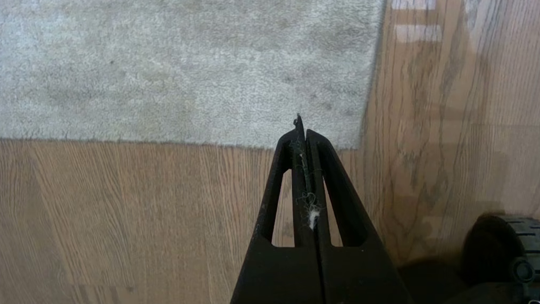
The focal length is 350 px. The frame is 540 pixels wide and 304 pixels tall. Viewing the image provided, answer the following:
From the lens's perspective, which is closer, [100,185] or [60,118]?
[60,118]

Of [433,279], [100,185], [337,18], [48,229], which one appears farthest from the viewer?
[48,229]

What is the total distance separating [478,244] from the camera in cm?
50.6

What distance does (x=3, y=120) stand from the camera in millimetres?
493

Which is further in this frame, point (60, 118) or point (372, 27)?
point (60, 118)

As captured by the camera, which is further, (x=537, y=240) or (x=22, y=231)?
(x=22, y=231)

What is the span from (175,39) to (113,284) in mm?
451

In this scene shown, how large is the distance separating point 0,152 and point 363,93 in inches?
21.31

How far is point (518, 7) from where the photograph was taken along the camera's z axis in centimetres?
41.9

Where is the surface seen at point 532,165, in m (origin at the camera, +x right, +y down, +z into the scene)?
(0.388, 0.020, 0.499)

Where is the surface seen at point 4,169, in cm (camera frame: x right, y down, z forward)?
(-41.3, 2.8, 53.6)

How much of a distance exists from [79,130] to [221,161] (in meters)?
0.205

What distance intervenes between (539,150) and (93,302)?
787 mm

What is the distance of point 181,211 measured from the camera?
54.6cm

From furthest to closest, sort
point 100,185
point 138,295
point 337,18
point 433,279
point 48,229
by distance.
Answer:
1. point 138,295
2. point 48,229
3. point 100,185
4. point 433,279
5. point 337,18

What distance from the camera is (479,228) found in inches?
20.57

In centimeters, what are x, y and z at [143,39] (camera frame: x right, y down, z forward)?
(-15.8, -14.1, 43.6)

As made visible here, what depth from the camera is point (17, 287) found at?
634 millimetres

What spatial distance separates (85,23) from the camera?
1.416 feet

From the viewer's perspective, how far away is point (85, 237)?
1.898 ft

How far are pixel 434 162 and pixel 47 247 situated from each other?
654 millimetres

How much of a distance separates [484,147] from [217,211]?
40.9 cm

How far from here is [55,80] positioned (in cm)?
46.3
